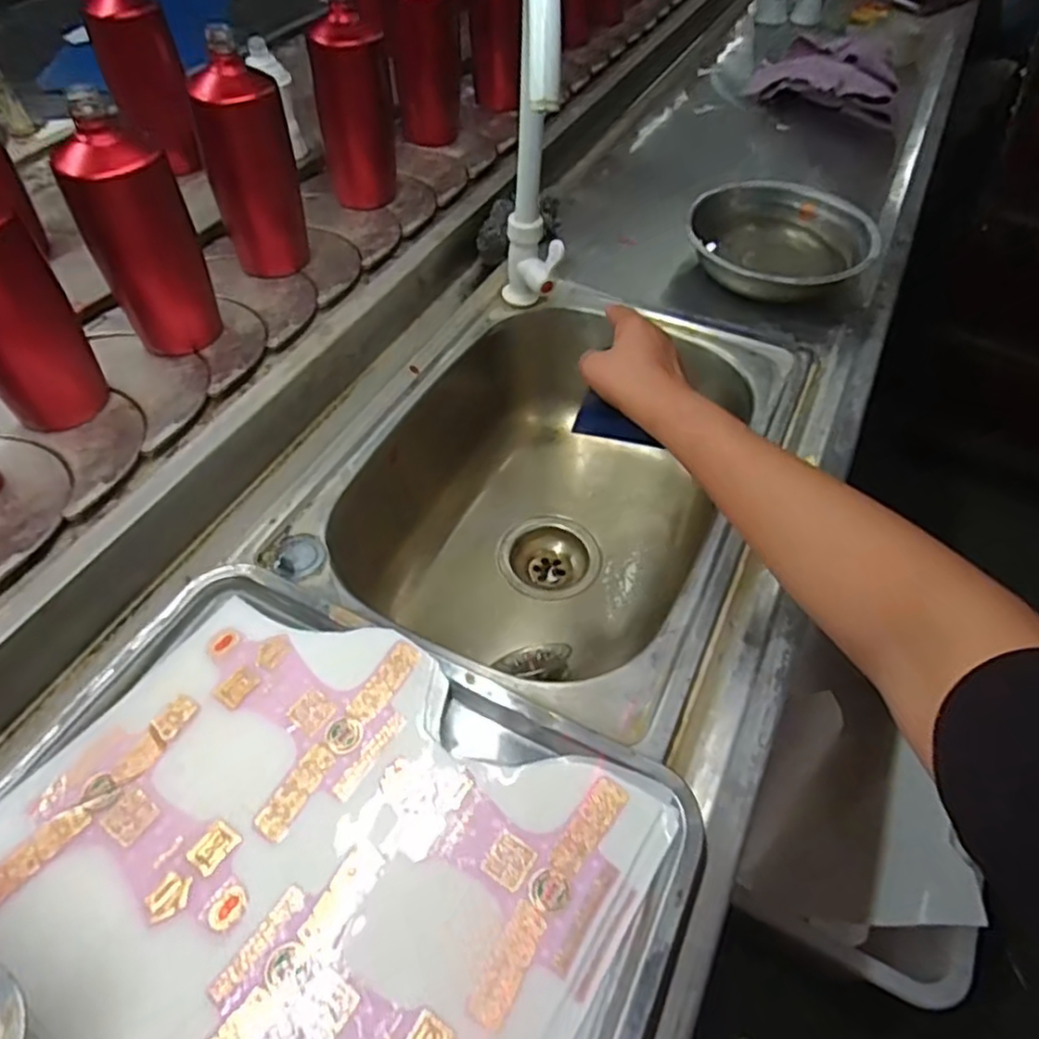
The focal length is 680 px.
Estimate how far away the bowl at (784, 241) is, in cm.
76.2
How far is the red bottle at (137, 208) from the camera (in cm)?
57.3
